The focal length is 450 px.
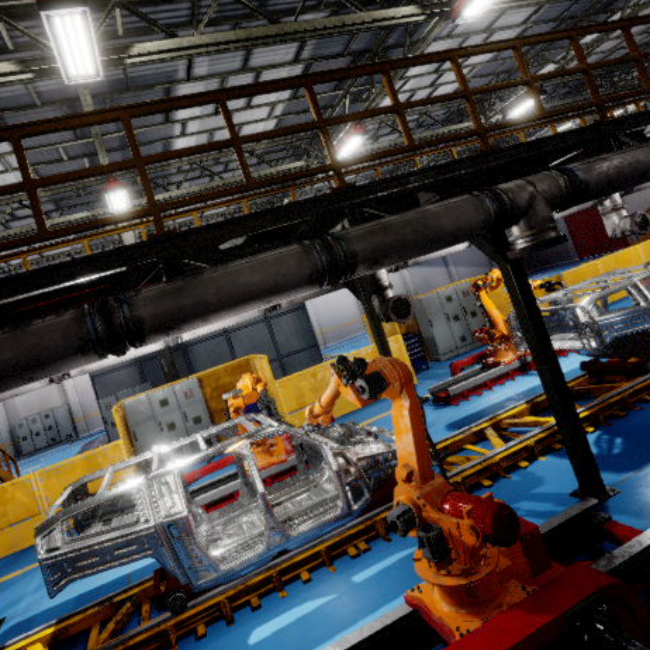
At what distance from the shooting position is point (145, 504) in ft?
16.5

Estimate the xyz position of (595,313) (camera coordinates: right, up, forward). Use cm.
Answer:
(412, 23, 746)

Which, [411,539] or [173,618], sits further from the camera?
[411,539]

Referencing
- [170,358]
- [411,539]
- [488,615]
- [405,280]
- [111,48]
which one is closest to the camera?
[488,615]

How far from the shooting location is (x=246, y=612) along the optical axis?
540 cm

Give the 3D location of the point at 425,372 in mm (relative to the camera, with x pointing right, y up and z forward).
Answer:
(3038, -1397, 14668)

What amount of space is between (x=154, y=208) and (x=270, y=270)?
1336 millimetres

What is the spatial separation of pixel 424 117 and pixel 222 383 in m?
14.0

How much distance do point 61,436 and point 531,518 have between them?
26.8 metres

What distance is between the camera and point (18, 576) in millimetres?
8374

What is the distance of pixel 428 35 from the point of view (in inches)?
393

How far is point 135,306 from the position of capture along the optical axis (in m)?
3.50

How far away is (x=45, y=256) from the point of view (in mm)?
19387

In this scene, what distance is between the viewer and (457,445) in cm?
798

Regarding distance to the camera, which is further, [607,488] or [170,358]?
[170,358]

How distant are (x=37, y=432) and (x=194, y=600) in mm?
24703

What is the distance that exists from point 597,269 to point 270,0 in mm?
13633

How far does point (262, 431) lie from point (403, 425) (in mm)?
2082

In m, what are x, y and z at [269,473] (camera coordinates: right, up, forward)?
(-1.13, -2.82, 8.89)

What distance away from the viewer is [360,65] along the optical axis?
16.2 ft

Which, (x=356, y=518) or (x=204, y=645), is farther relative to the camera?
(x=356, y=518)

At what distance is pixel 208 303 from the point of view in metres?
3.71

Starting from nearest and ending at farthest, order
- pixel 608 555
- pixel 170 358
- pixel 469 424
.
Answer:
pixel 608 555, pixel 469 424, pixel 170 358
